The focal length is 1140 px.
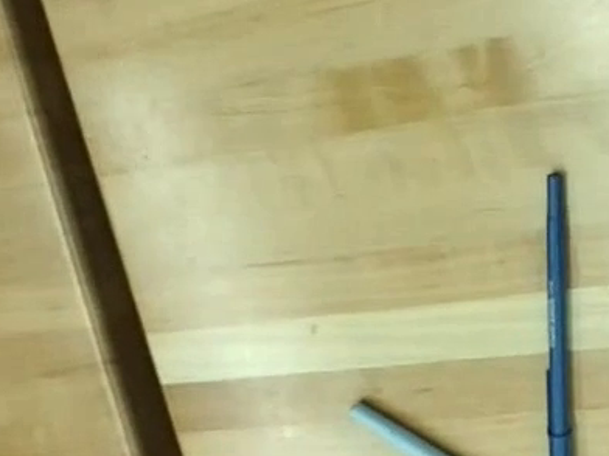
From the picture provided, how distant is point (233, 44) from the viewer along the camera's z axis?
51.5 cm

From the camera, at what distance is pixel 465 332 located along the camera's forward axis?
49.0cm

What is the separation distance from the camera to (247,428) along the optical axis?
572mm

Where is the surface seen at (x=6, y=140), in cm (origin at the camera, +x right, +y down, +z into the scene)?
(-13.7, -4.0, 59.7)

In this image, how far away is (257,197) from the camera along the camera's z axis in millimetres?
531

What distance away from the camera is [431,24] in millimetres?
462

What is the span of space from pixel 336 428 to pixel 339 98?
157 millimetres

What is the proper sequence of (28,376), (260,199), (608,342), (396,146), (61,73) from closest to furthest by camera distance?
(608,342) < (396,146) < (260,199) < (61,73) < (28,376)

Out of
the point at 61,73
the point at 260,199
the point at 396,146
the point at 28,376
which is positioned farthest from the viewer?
the point at 28,376

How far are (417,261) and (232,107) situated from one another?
10.6 cm

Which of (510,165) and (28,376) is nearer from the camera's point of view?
(510,165)

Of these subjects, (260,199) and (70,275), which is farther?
(70,275)

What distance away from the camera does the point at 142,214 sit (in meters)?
0.569

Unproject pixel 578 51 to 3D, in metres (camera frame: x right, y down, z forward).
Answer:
(0.104, -0.068, 0.430)

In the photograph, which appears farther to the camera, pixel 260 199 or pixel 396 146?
pixel 260 199

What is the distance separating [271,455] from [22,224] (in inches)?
6.55

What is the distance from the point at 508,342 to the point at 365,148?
10.2 centimetres

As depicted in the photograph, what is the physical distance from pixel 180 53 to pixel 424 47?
0.118m

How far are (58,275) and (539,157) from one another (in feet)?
0.874

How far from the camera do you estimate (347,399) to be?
53.4 cm

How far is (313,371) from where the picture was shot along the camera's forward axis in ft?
1.774

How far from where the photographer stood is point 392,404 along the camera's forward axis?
1.710 feet

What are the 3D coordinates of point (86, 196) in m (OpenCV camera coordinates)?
(-0.101, -0.014, 0.594)
